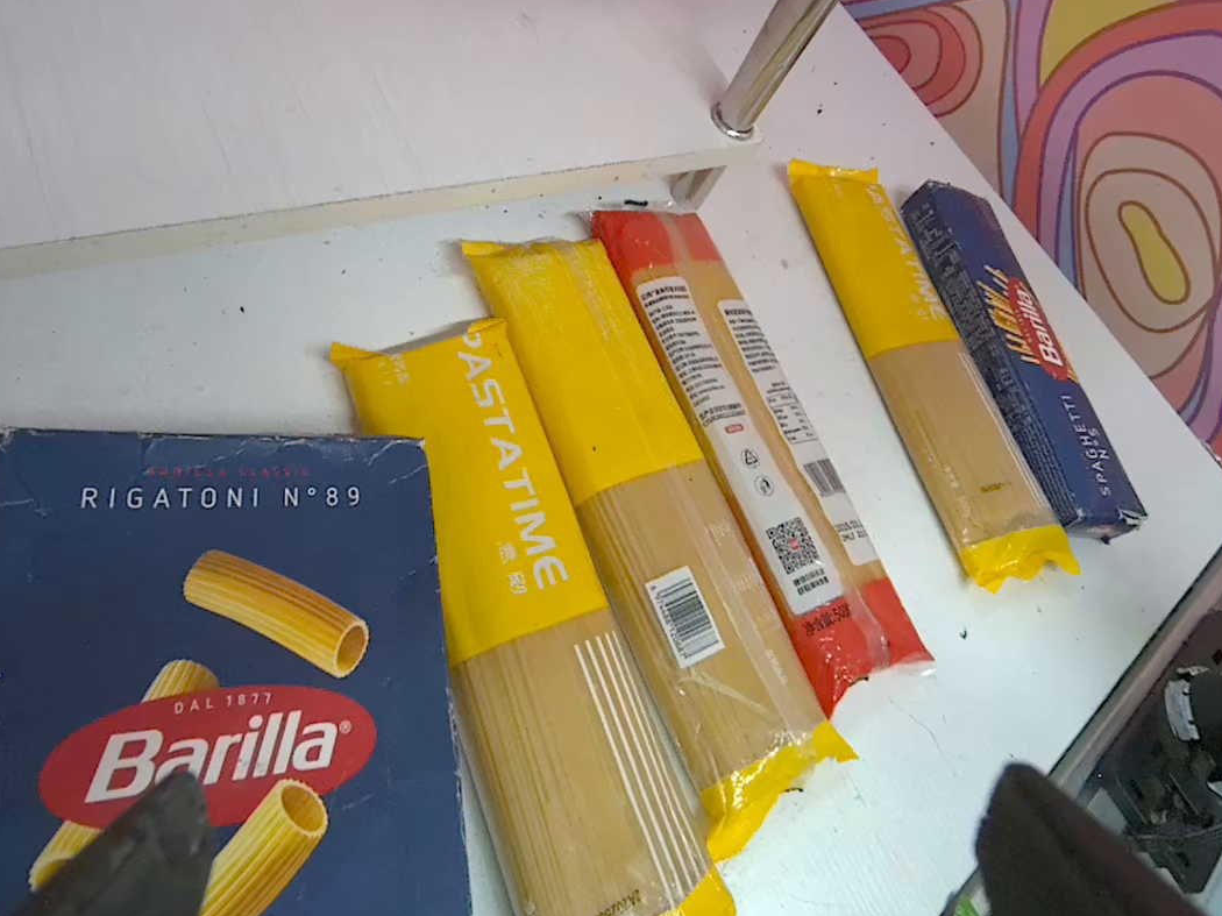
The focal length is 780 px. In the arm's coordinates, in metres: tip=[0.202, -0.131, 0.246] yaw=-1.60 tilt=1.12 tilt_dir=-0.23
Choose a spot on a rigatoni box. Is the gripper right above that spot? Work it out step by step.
Rigatoni box: at (206, 611)
Spot straight below the gripper: (354, 911)
Error right in the image ≈ -0.058 m
Error up in the image ≈ 0.075 m
Image right, in the arm's axes = (cos(yaw), sin(yaw)) = (cos(-1.60), sin(-1.60)) = (-0.029, -1.000)
Image up, in the arm's axes = (-sin(yaw), cos(yaw)) = (1.000, -0.029)
Move = error right · image right + error up · image up = -0.058 · (-0.029, -1.000) + 0.075 · (1.000, -0.029) = (0.077, 0.056) m
Target = tip + move = (0.202, -0.131) + (0.077, 0.056) = (0.279, -0.075) m
Distance to move = √(0.077² + 0.056²) = 0.095 m
Lined up (within 0.02 m)? 0.095 ≥ 0.02, so no
